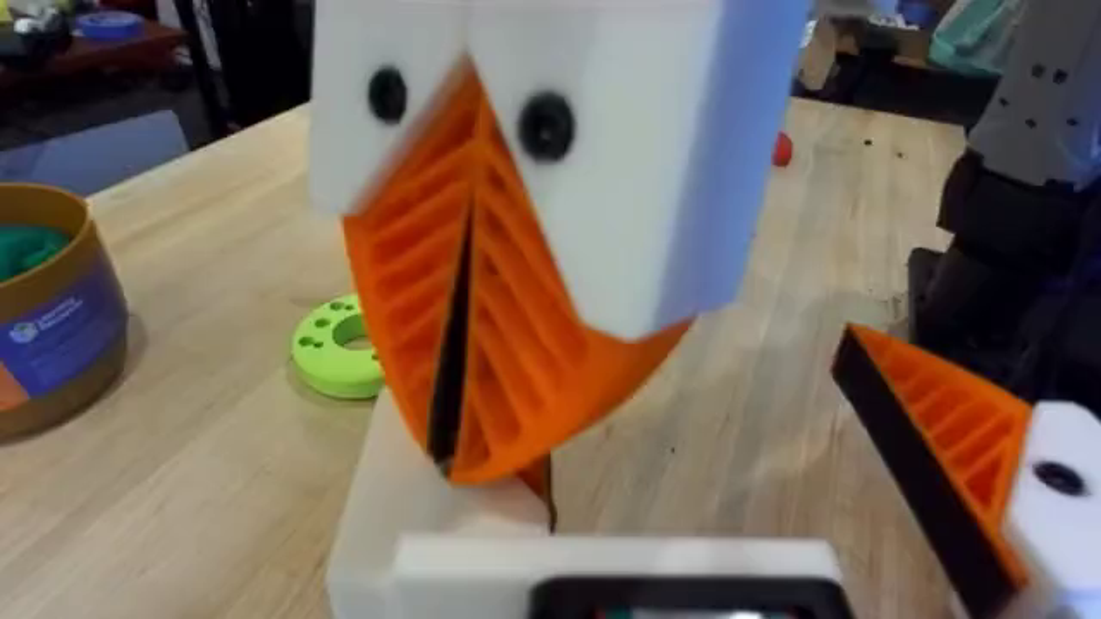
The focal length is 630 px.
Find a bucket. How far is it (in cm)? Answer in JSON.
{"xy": [62, 301], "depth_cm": 33.3}
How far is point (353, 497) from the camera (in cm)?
12.2
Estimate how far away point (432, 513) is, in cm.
13.1
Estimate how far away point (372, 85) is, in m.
0.134
